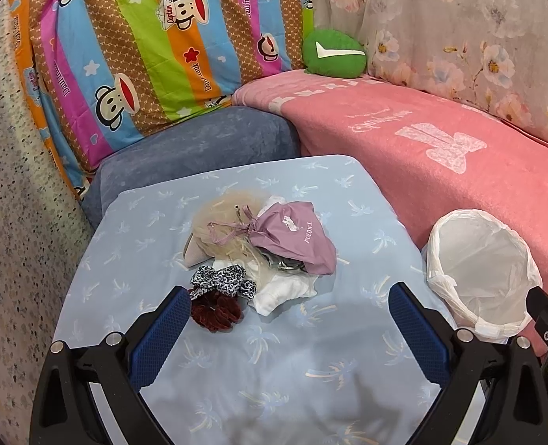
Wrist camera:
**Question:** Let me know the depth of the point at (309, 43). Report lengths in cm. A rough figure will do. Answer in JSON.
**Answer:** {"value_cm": 102}

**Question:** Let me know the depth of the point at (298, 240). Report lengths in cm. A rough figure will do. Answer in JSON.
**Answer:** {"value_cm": 28}

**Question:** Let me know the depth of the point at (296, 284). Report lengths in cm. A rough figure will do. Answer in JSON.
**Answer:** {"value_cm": 29}

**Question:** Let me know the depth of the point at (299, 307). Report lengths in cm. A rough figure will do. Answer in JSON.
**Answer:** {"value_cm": 30}

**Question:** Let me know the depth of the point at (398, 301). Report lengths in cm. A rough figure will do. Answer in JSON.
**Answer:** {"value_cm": 10}

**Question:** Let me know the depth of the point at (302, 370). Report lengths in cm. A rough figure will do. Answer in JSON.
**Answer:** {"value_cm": 24}

